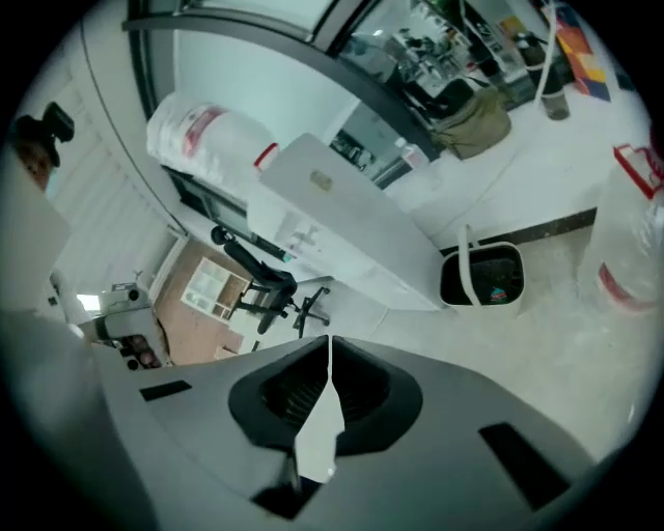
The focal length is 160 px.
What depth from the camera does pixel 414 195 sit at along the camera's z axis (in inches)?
22.84

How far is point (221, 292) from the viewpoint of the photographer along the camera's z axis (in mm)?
2791

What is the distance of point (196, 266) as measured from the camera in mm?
2595

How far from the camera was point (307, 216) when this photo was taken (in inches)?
13.92

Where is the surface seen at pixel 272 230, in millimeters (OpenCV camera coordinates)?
(-193, -102, 486)

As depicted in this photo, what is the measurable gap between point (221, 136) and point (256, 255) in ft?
7.867

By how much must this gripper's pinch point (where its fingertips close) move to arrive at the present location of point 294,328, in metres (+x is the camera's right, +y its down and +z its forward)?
(-0.428, 0.708, 1.598)

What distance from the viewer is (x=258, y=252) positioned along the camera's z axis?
2.512 m

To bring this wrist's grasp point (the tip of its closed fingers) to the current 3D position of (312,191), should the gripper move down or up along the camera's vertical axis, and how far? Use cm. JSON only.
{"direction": "up", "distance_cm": 22.8}

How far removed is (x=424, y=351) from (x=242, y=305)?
1181mm

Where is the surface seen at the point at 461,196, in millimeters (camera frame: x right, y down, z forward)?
(441, -225, 423)

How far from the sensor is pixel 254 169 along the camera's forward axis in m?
0.380

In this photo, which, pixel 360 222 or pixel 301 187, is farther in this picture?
pixel 360 222

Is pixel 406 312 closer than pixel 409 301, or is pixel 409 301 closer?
pixel 409 301

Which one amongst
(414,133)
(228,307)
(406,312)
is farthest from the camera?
(228,307)

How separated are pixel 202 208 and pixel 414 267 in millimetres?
3006

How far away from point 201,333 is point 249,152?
140.02 inches

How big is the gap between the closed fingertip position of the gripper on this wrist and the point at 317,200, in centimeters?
33.4

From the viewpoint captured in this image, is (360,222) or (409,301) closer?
(360,222)

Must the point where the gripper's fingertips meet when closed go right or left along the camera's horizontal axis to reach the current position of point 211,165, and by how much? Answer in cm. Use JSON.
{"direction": "left", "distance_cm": 33.9}

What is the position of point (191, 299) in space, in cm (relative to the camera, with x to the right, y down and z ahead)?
(-275.7, 72.6, 243.4)

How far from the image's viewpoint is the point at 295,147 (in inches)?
14.37

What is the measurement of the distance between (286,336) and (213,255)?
2.334 m

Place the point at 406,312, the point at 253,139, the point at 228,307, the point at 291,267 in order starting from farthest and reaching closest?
the point at 228,307 > the point at 291,267 > the point at 406,312 > the point at 253,139

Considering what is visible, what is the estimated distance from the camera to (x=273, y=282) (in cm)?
124.8

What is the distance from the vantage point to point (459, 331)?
0.481 meters

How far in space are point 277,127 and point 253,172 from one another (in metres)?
0.645
